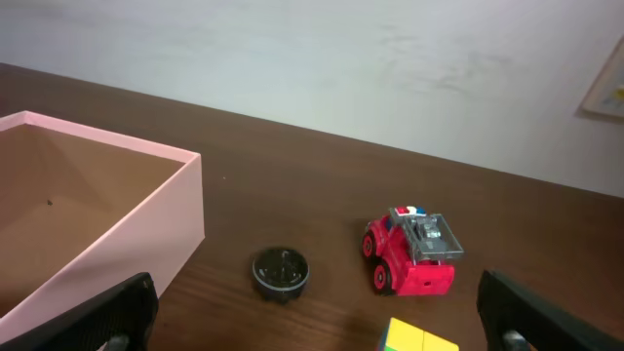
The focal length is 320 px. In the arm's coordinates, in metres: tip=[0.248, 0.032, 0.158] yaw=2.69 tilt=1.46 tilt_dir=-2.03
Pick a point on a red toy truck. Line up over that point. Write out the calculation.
Red toy truck: pixel (410, 243)
Going straight down, the gripper lands: below the picture
Offset right in the picture ≈ 0.101 m
Offset up in the picture ≈ 0.141 m
Picture right, in the arm's axes = (cos(yaw), sin(yaw)) = (cos(2.69), sin(2.69)) = (-0.900, 0.436)
Picture up, in the arm's axes = (-sin(yaw), cos(yaw)) = (-0.436, -0.900)
Move = offset right × picture right + offset up × picture up = 0.101 × (-0.900, 0.436) + 0.141 × (-0.436, -0.900) = (-0.152, -0.083) m
Target = tip + move = (0.248, 0.032) + (-0.152, -0.083) = (0.096, -0.051) m
Length of the move = √((-0.152)² + (-0.083)²) = 0.173 m
Already lined up (within 0.02 m)? 0.173 ≥ 0.02, so no
